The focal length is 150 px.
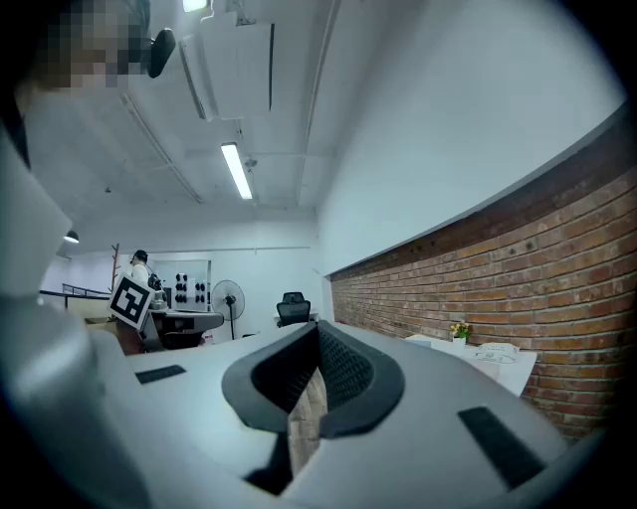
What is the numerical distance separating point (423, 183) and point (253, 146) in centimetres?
227.8

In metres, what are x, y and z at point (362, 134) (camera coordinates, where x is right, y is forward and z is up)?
(0.439, 1.260, 1.165)

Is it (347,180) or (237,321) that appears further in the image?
(237,321)

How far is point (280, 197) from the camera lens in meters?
3.248

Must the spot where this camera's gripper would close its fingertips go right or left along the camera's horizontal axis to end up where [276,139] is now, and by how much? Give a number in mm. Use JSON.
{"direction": "left", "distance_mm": 606}

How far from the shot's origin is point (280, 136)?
70.67 inches

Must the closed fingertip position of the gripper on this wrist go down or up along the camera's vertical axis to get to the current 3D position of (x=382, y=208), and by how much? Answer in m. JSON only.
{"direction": "up", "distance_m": 0.391}

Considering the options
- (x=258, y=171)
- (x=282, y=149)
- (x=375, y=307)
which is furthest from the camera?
(x=258, y=171)

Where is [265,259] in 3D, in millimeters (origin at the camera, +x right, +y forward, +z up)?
(-1181, 3201, -206)

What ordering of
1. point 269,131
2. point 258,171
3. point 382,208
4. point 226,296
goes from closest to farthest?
1. point 382,208
2. point 269,131
3. point 258,171
4. point 226,296

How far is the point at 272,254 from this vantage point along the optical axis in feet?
10.667

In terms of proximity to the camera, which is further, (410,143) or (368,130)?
(368,130)

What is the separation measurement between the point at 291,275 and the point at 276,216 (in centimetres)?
144.9

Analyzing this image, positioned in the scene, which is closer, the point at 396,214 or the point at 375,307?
the point at 396,214

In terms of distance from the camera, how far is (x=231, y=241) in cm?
313.6

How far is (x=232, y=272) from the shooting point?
300.3cm

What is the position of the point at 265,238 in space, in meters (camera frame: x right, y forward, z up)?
(-1.220, 3.303, 0.285)

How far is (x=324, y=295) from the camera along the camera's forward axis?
3175 mm

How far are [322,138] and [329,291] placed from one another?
2.820 metres

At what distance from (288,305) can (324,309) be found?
118.5 cm

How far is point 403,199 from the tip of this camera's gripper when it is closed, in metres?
1.046

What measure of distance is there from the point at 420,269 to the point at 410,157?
755 mm

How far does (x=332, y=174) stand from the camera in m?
2.219

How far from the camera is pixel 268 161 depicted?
7.222 feet

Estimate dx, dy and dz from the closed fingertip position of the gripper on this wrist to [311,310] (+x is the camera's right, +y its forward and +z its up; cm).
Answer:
(-14.1, 259.2, -107.3)

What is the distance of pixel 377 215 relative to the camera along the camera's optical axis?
3.949 ft

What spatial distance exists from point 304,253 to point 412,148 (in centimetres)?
288.0
